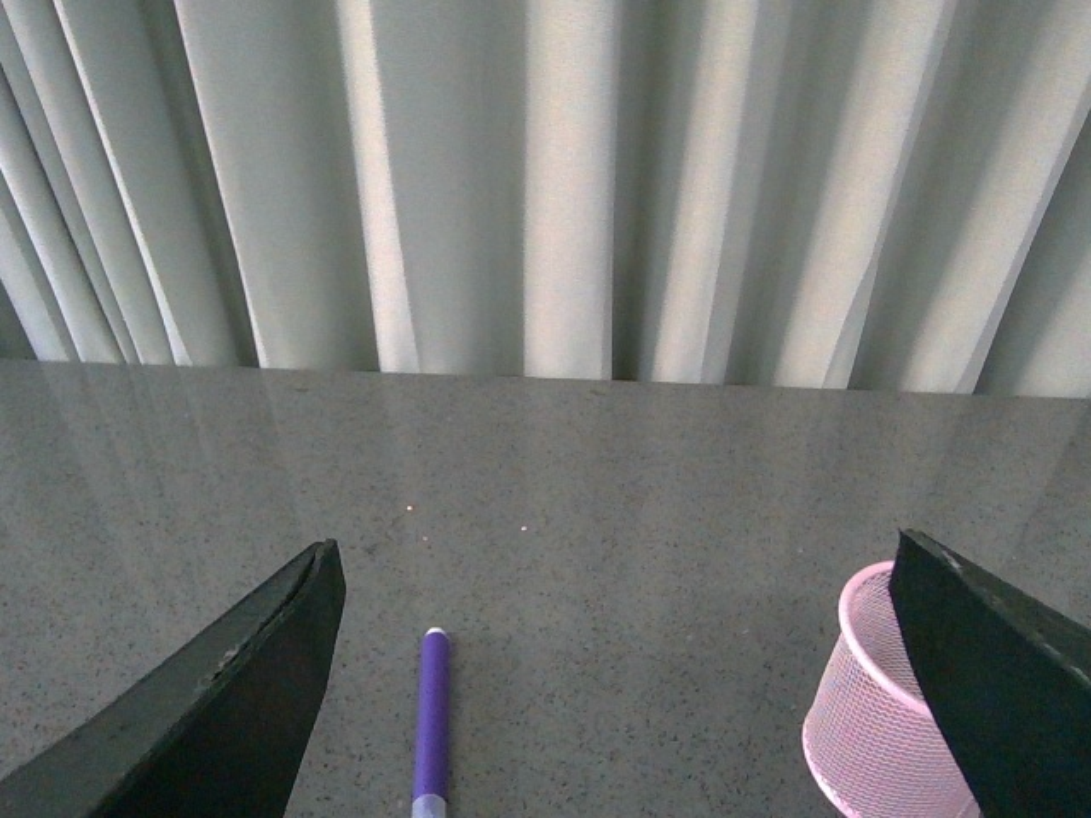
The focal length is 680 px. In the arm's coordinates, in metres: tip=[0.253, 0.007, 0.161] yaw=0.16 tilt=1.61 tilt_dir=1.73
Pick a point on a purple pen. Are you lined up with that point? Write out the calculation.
Purple pen: pixel (430, 774)
Going straight down, the gripper lands: below the image
Error right in the image: about -0.058 m
Error up in the image: about 0.127 m
Image right, in the arm's axes = (cos(yaw), sin(yaw)) = (cos(0.16), sin(0.16)) = (0.987, 0.159)
Image up, in the arm's axes = (-sin(yaw), cos(yaw)) = (-0.159, 0.987)
Move = error right * image right + error up * image up = -0.058 * (0.987, 0.159) + 0.127 * (-0.159, 0.987) = (-0.077, 0.116) m
Goal = tip + move = (0.253, 0.007) + (-0.077, 0.116) = (0.176, 0.123) m
Distance to move = sqrt((-0.077)^2 + 0.116^2) = 0.139 m
Lined up (within 0.02 m)? 0.139 >= 0.02, so no
